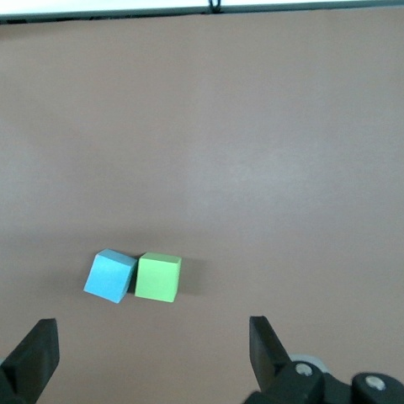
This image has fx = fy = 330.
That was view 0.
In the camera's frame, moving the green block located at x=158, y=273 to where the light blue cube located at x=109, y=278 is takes 7.6 cm to the left, 0.9 cm down and 0.6 cm forward.
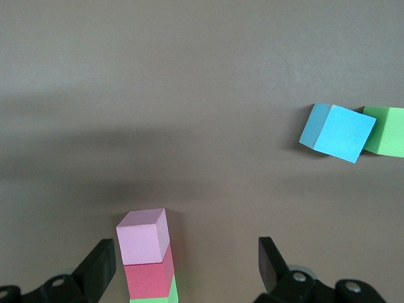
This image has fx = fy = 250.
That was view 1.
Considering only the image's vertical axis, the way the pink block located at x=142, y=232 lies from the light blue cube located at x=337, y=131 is down.
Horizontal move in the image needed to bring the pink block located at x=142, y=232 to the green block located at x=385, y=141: right.
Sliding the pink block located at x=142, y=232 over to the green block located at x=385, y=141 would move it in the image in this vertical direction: up.
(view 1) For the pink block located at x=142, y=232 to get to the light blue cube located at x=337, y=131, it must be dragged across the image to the right.
